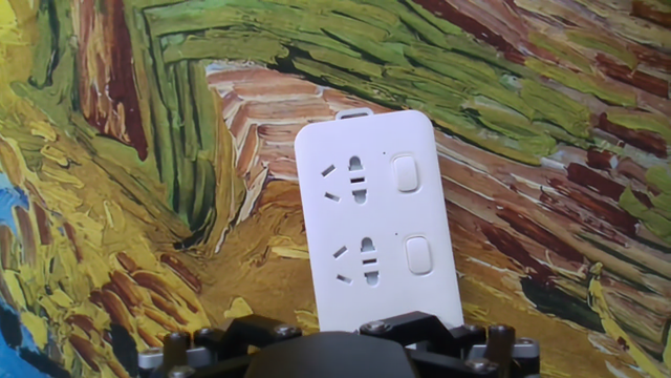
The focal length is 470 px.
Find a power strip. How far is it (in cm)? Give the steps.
Location: (367, 156)
Edges: (306, 232), (445, 212)
Size in pixels = √((445 − 306)² + (232 − 212)²) = 140 px
Actual size ≈ 7.1 cm
Distance from the camera = focal length × actual size / size in pixels = 470 × 7.1 / 140 = 23.8 cm
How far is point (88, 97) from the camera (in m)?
0.258
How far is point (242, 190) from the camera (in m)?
0.261
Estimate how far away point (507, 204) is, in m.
0.271
